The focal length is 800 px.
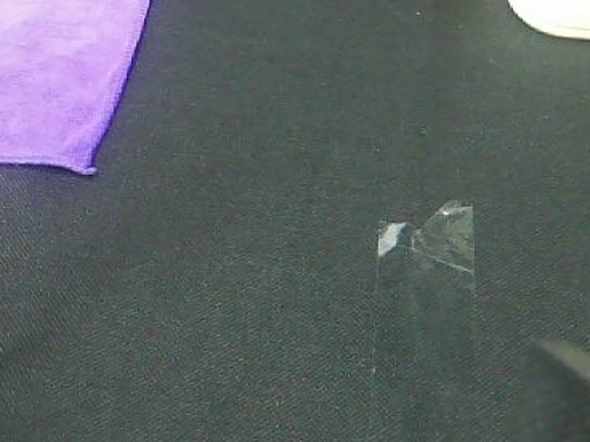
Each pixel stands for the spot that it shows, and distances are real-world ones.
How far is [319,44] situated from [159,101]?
96 mm

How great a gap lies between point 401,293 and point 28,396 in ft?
0.553

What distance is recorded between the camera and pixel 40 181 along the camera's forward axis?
38.5cm

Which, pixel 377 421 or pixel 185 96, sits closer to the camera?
pixel 377 421

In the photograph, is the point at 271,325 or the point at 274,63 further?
the point at 274,63

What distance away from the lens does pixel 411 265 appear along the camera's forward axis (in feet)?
1.238

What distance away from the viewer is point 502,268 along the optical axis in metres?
0.380

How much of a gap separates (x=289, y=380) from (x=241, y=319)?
0.034m

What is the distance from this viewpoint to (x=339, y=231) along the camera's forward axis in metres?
0.383

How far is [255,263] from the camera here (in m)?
0.370

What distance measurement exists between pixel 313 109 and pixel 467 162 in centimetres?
8.2

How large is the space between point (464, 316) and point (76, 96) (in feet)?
0.731

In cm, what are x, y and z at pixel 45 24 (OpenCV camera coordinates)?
(-14.0, -11.1, 43.9)

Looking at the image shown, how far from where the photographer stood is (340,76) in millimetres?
435

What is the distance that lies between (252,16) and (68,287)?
0.193m

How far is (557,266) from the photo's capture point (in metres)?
0.383

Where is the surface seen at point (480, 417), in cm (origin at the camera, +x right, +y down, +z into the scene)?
(7.5, 8.0, 34.3)

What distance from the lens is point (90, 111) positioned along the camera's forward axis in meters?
0.409

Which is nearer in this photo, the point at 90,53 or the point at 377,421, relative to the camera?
the point at 377,421

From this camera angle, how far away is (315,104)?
16.64 inches

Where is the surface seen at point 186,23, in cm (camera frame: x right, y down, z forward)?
(-6.1, -11.2, 44.8)
